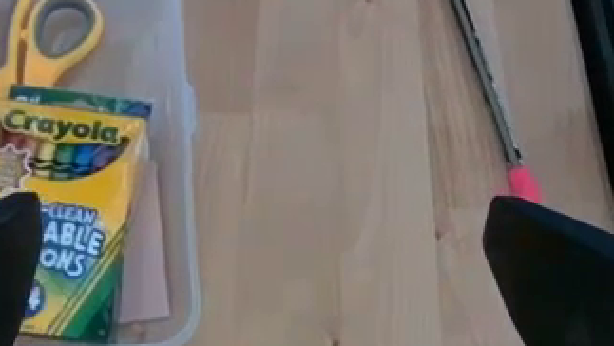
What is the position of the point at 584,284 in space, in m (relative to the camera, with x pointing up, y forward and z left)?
(-0.015, 0.091, -0.037)

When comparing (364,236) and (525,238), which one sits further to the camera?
(364,236)

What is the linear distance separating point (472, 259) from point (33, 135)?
0.218 metres

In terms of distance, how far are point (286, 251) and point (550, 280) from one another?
214 millimetres

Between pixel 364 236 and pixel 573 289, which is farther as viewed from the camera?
pixel 364 236

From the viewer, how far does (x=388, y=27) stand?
0.368 meters

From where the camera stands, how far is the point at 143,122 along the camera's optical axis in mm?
270

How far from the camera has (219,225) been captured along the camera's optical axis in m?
0.304

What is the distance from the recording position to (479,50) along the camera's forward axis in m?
0.365

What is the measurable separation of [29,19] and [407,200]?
223mm

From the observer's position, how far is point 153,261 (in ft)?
0.932

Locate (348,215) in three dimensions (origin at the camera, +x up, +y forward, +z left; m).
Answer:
(-0.021, 0.319, -0.019)

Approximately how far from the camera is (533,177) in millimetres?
346

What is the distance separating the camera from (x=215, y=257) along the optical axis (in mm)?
298

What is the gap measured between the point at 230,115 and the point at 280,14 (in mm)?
73

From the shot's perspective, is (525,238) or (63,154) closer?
(525,238)

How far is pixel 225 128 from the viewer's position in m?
0.324
